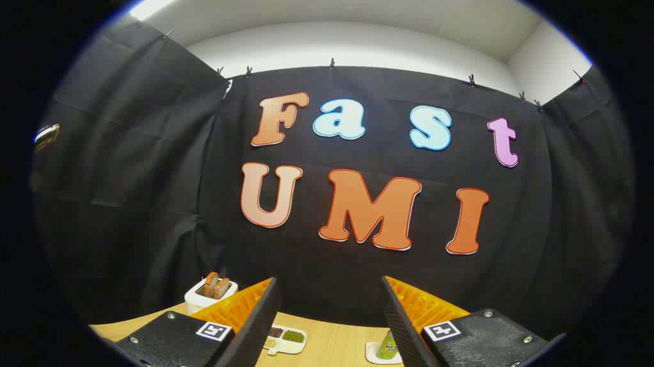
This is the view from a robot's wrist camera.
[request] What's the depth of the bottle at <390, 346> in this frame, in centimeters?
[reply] 36.8
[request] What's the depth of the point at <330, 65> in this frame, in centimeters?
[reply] 104.9
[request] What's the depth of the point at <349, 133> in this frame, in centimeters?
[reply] 89.8
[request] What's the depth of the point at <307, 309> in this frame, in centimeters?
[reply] 73.7
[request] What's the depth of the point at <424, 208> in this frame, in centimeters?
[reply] 73.8
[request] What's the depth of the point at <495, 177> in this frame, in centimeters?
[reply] 68.8
